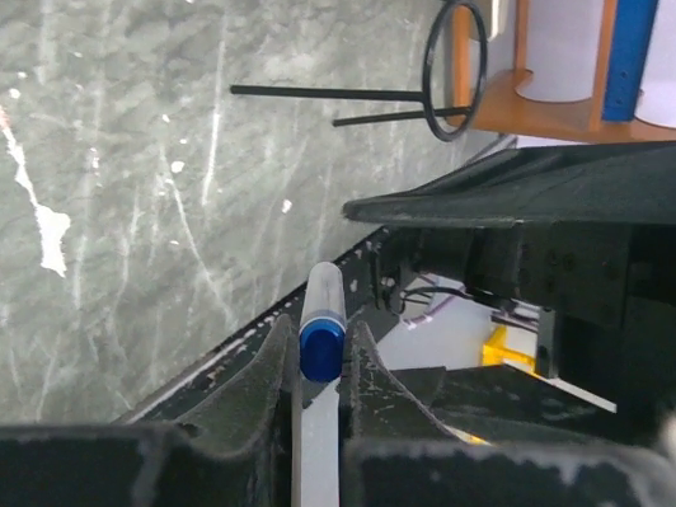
what is distance of the point at (398,116) to the camera
Answer in mm.
about 526 mm
If you measured straight from the point at (561,132) to the point at (439,22) with a ruler, what would you get? Answer in mm.
about 272 mm
Would the point at (635,435) be more than 220 mm from the camera in this shot? Return a boolean.
false
Roughly how far is the point at (635,435) from the point at (183,333) in the actual scene? Answer in mm.
about 279 mm
Depth estimate for the point at (561,132), please. Answer in mm.
about 515 mm
For the point at (183,333) and the point at (439,22), whose distance to the camera is larger?
the point at (183,333)
